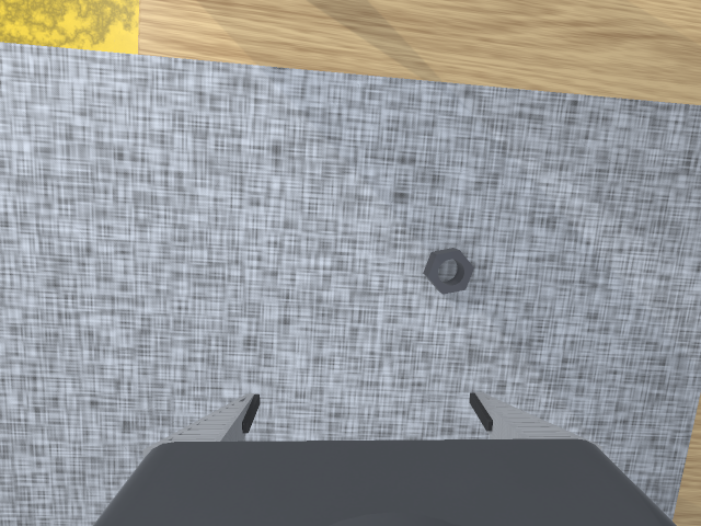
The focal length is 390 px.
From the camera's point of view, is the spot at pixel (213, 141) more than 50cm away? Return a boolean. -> false
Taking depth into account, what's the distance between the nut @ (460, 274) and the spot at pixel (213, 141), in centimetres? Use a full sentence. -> The nut @ (460, 274) and the spot at pixel (213, 141) sit about 17.4cm from each other.
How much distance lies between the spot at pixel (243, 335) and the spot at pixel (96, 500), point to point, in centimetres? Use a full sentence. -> The actual distance between the spot at pixel (243, 335) and the spot at pixel (96, 500) is close to 15.7cm.
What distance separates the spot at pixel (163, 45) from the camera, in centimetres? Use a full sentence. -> As far as I can tell, the spot at pixel (163, 45) is 22.9cm from the camera.
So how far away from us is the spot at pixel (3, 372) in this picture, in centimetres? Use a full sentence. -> In camera coordinates, the spot at pixel (3, 372) has a depth of 25.3cm.
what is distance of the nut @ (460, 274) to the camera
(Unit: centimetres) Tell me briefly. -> The nut @ (460, 274) lies at roughly 25.1cm from the camera.
